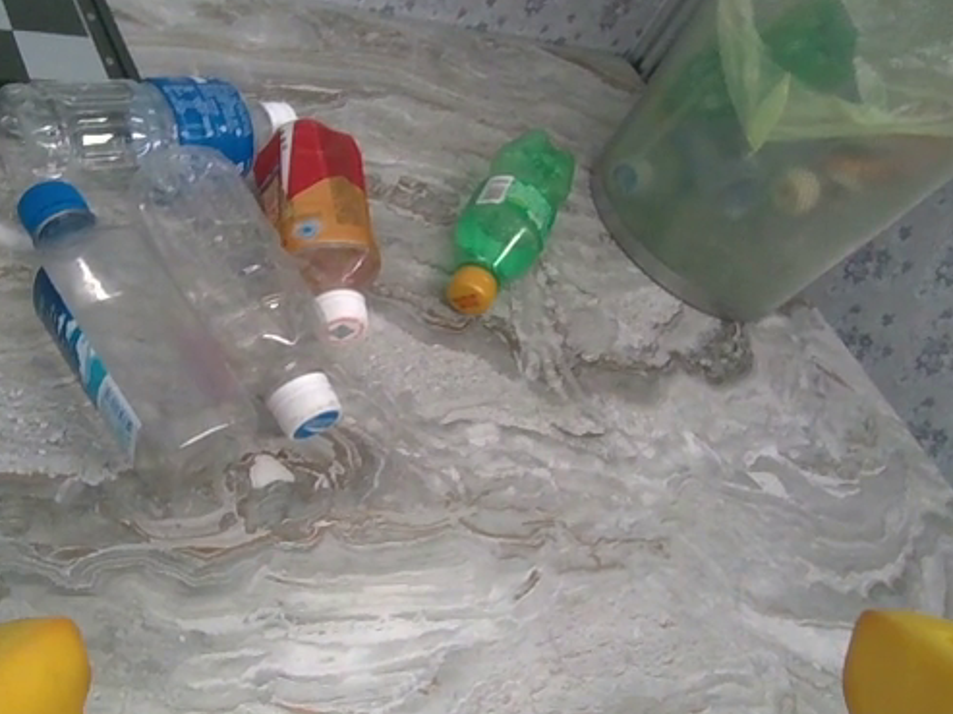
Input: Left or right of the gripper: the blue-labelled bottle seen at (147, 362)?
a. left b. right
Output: a. left
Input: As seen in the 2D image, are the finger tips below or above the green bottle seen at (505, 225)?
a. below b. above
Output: a. below
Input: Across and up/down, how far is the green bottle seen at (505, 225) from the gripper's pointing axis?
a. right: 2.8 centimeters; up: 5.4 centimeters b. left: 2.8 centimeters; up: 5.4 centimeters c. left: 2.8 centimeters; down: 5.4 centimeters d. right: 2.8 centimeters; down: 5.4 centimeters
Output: d. right: 2.8 centimeters; down: 5.4 centimeters
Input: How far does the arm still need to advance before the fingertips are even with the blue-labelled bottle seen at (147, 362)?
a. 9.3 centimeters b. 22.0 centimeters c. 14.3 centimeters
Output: b. 22.0 centimeters
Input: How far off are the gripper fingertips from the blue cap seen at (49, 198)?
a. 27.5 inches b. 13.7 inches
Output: b. 13.7 inches
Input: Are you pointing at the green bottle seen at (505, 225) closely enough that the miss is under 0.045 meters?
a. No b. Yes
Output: a. No
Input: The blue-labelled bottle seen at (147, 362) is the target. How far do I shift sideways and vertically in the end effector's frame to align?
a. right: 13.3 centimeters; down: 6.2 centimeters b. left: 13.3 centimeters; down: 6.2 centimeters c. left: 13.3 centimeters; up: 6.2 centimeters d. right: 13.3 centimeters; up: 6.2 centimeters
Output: b. left: 13.3 centimeters; down: 6.2 centimeters
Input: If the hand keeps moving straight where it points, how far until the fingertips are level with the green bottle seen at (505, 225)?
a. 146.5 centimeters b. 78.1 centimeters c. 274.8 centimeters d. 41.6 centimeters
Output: d. 41.6 centimeters
